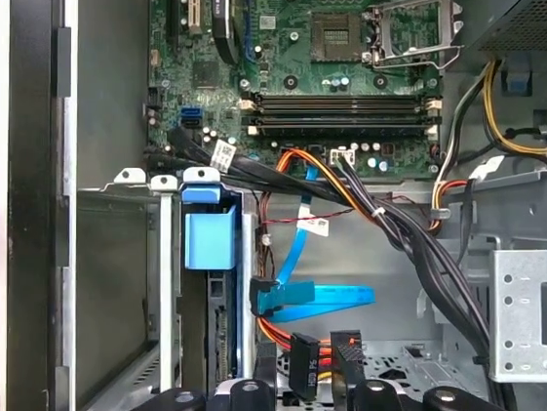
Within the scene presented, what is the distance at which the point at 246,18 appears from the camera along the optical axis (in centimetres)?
31.2

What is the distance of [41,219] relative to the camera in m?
0.169

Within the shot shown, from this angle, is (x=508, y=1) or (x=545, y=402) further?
(x=508, y=1)

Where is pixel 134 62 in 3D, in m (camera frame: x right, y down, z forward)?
(-0.107, -0.109, 0.300)

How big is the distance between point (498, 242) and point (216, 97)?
0.238 metres

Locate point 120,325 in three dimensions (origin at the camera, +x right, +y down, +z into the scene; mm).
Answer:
(-106, 83, 268)

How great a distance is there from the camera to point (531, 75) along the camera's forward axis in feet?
1.088

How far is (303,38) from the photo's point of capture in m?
0.329

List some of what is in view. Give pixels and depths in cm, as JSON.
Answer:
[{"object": "motherboard", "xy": [333, 82], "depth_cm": 31.9}, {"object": "disk", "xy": [209, 240], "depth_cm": 18.3}]

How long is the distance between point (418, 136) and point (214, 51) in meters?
0.186

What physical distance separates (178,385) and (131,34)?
0.248 m

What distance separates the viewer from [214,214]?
0.185 m

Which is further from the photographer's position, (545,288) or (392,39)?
(392,39)

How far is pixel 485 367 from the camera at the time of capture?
0.656 feet

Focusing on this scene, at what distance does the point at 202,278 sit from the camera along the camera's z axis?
0.187 m

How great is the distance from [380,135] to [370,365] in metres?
0.187

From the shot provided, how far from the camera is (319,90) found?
0.327m

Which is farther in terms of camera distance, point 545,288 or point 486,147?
point 486,147
